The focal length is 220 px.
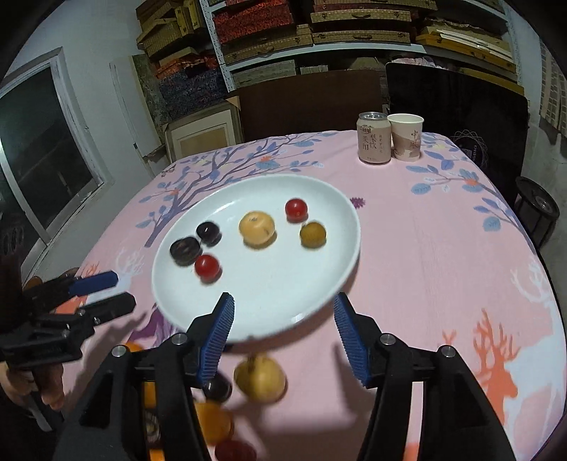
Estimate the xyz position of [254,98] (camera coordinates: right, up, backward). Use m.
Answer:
(-0.182, 0.855, -1.086)

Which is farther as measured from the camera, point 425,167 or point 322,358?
point 425,167

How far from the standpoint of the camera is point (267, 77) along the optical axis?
102.2 cm

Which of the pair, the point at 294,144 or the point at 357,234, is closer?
the point at 357,234

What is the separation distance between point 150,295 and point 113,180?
4.307 feet

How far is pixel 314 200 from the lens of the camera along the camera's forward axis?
29.2 centimetres

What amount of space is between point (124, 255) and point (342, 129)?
47.16 inches

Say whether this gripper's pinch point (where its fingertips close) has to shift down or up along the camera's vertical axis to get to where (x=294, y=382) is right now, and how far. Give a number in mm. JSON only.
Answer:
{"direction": "down", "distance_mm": 81}

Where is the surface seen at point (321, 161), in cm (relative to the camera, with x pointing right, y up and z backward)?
(7.2, 15.6, -40.3)

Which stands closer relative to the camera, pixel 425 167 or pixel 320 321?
pixel 320 321

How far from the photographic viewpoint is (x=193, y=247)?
261 mm

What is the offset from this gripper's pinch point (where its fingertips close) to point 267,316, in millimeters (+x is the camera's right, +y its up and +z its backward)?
(-18, -33, -66)

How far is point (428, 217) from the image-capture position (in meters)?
0.243

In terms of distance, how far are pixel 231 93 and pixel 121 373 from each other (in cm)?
143.9

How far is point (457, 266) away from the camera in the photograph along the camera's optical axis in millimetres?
183

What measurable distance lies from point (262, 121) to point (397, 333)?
131.1 centimetres

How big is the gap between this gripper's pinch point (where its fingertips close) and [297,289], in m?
0.085

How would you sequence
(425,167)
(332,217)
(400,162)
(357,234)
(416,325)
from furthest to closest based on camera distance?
(400,162)
(425,167)
(332,217)
(357,234)
(416,325)

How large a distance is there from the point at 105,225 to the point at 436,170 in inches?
62.22

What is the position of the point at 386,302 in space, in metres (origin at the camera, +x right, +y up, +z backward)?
(0.097, -0.057, -0.186)

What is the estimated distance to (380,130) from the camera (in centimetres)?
31.6

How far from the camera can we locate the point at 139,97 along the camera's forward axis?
104.0cm

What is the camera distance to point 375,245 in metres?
0.238

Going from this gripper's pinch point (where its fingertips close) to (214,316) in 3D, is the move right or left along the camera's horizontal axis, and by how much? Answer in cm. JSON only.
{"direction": "left", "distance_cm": 3.4}

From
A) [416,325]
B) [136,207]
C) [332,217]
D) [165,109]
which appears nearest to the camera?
[416,325]

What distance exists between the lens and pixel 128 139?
1.085 metres

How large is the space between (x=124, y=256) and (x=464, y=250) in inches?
20.93
